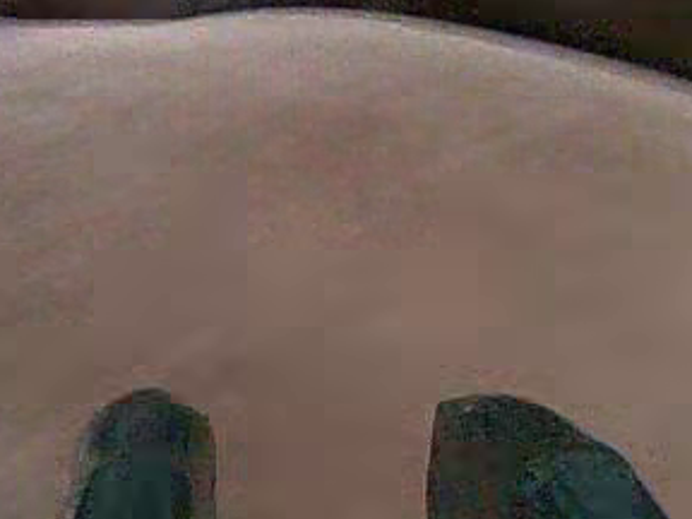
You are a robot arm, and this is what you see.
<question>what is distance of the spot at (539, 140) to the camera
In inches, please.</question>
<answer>Around 18.1 inches.</answer>
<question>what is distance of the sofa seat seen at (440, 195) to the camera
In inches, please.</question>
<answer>Around 15.5 inches.</answer>
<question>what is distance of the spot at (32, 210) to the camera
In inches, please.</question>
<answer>Around 13.9 inches.</answer>
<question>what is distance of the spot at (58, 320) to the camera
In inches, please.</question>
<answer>Around 12.2 inches.</answer>
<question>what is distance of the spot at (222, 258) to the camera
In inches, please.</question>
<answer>Around 13.3 inches.</answer>
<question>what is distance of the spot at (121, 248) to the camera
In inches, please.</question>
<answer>Around 13.3 inches.</answer>
